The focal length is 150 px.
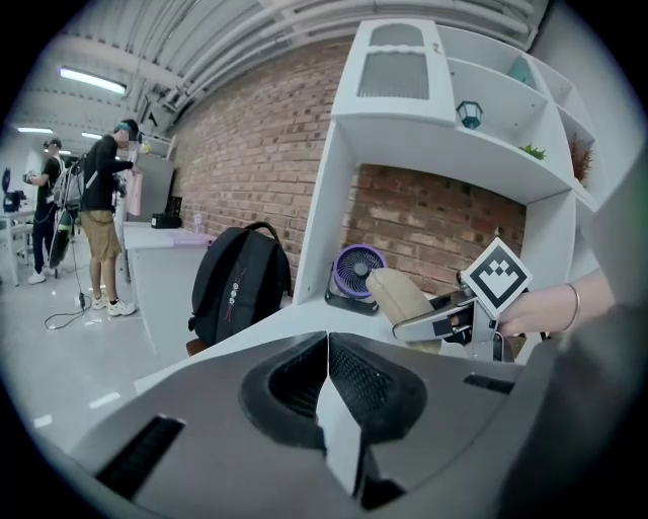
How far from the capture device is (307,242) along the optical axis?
37.1 cm

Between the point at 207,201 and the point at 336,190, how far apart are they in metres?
1.18

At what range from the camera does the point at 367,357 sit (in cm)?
7.2

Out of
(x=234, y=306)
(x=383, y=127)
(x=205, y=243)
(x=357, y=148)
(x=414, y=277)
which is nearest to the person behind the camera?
(x=383, y=127)

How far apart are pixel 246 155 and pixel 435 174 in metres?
1.06

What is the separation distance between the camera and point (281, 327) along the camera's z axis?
0.30 meters

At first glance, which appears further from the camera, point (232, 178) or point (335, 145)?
point (232, 178)

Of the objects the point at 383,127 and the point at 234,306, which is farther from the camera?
the point at 234,306

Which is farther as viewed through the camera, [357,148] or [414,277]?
[414,277]

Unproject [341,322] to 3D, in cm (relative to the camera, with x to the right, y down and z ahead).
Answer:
(4.1, 16.5, 36.9)

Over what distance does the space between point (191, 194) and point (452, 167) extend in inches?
73.51

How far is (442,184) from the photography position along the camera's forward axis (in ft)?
1.57

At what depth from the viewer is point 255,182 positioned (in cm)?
80.6

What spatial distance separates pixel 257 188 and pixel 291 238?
388 mm

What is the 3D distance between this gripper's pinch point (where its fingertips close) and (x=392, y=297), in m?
0.14

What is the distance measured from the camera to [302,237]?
28.40 inches

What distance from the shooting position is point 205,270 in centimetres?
45.0

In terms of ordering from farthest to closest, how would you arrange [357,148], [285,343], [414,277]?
1. [414,277]
2. [357,148]
3. [285,343]

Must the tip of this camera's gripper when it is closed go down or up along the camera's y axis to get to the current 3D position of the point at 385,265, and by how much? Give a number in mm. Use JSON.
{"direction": "up", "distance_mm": 33}

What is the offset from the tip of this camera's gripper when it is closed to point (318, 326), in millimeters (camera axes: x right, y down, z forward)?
(-24, 105, 222)

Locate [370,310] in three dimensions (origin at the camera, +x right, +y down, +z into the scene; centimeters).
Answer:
(13.3, 15.8, 43.3)

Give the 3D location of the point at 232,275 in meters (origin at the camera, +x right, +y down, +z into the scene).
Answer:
(-0.334, 0.063, 0.498)

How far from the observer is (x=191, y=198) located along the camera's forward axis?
3.682ft

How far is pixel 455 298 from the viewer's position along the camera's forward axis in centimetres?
18.0

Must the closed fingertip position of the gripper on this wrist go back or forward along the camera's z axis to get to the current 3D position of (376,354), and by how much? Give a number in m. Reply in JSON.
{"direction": "back", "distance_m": 0.036}

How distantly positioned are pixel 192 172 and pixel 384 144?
5.682ft

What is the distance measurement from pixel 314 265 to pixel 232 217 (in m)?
0.80
